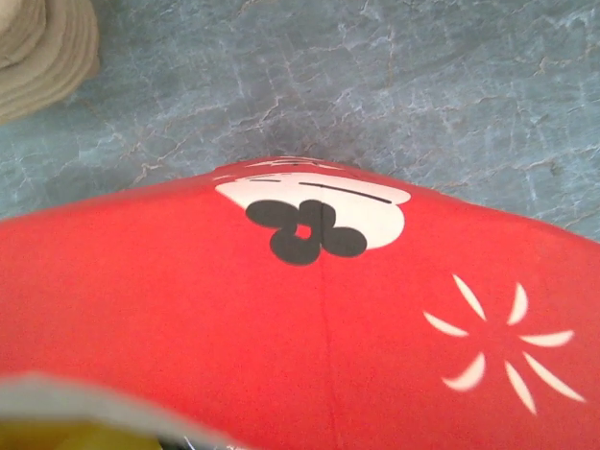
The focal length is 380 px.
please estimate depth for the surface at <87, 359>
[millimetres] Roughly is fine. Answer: 74 millimetres
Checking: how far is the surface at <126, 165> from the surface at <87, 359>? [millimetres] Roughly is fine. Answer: 221 millimetres
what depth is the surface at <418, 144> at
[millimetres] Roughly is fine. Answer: 272 millimetres
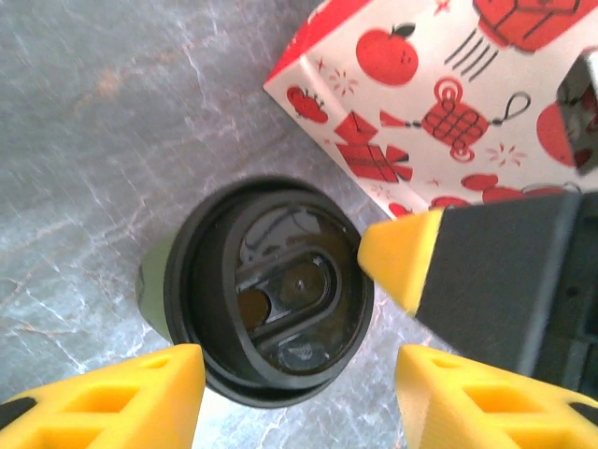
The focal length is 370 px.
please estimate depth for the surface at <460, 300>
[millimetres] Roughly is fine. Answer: 108 millimetres
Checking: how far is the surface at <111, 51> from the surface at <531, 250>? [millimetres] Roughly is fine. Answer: 246 millimetres
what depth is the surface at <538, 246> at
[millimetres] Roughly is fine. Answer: 100 millimetres
